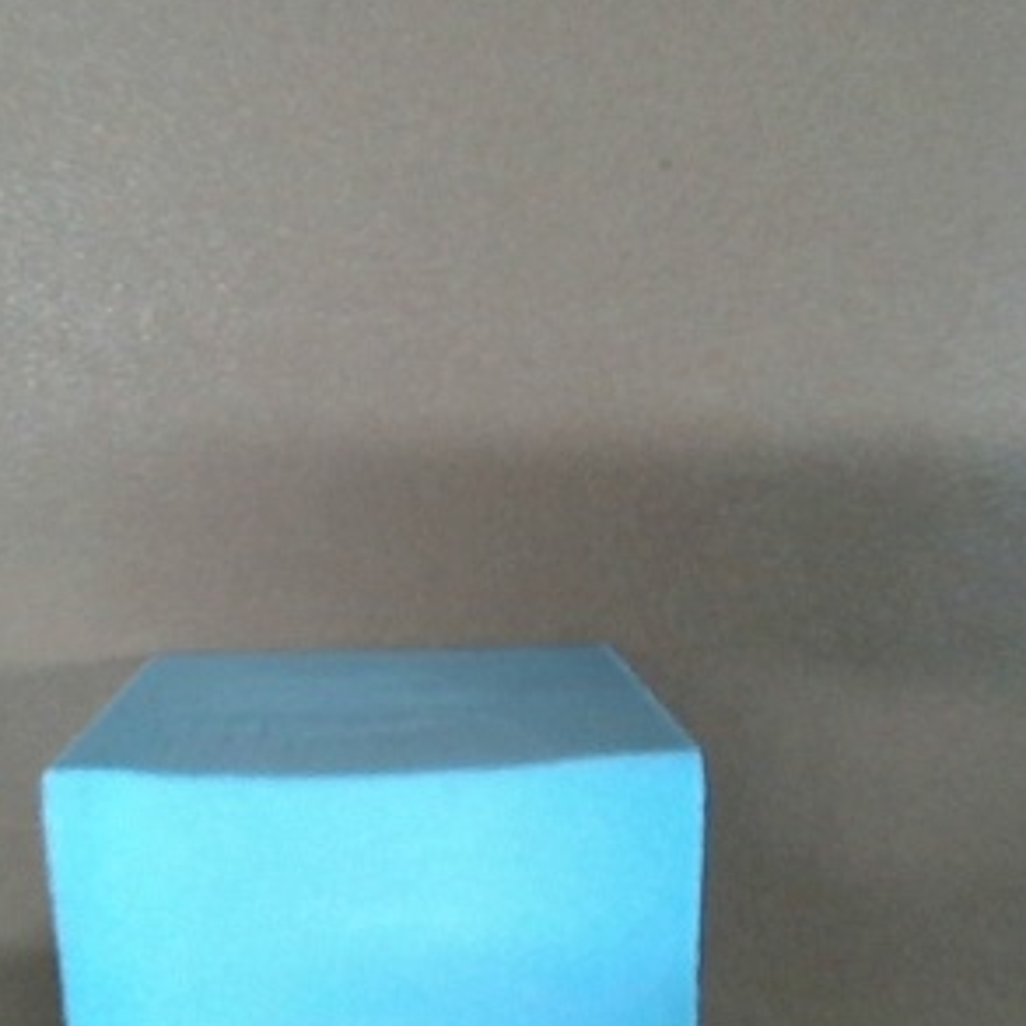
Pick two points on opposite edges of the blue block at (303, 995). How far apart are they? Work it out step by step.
Real size ≈ 5.7 cm
Endpoints: (63, 1002), (696, 984)
Size in pixels = √((696 - 63)² + (1002 - 984)²) = 633 px
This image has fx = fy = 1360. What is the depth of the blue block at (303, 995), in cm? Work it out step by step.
Distance = focal length · real size / size in pixels = 1360 · 5.7 / 633 = 12.2 cm
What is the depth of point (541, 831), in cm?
11.9
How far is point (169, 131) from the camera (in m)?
0.17
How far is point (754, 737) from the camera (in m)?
0.18
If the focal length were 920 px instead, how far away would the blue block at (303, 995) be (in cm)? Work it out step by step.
Distance = focal length · real size / size in pixels = 920 · 5.7 / 633 = 8.3 cm
